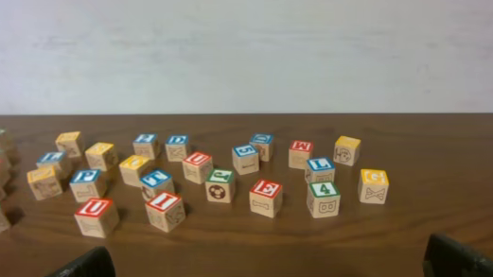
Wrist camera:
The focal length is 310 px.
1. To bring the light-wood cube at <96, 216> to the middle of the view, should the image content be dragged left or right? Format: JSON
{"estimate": "right"}
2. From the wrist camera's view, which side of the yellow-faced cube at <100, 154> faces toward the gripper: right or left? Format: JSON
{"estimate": "right"}
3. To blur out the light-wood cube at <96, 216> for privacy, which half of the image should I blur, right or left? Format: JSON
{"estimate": "left"}
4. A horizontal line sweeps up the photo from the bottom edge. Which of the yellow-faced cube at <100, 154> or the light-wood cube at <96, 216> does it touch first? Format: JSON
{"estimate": "the light-wood cube"}
